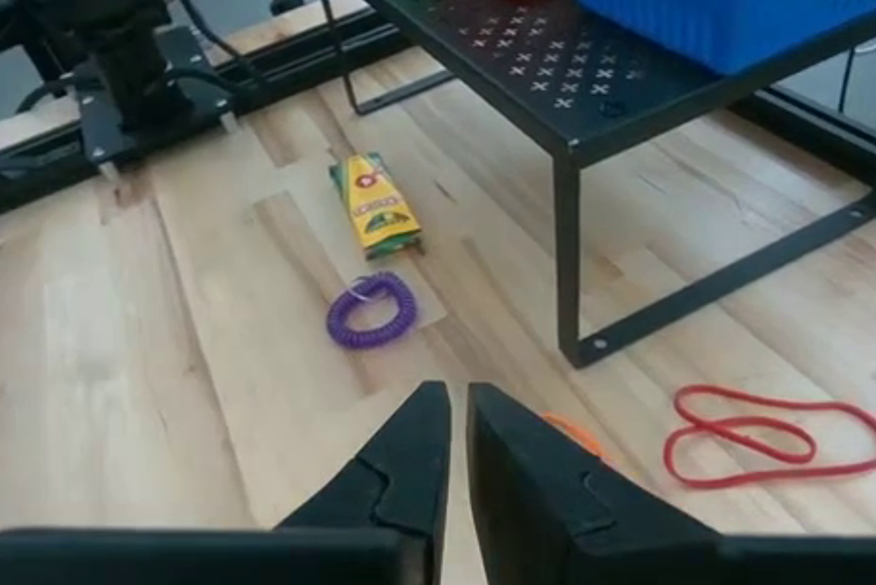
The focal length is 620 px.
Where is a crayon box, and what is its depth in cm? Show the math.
Position in the image: (372, 208)
Endpoints: (350, 215), (400, 190)
Size in the image = sqrt((400 - 350)**2 + (215 - 190)**2) = 56 px
True size ~ 3.7 cm
Distance from the camera = focal length * true size / size in the image = 620 * 3.7 / 56 = 41.0 cm
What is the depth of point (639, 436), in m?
0.281
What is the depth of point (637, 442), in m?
0.279
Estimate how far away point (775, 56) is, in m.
0.216
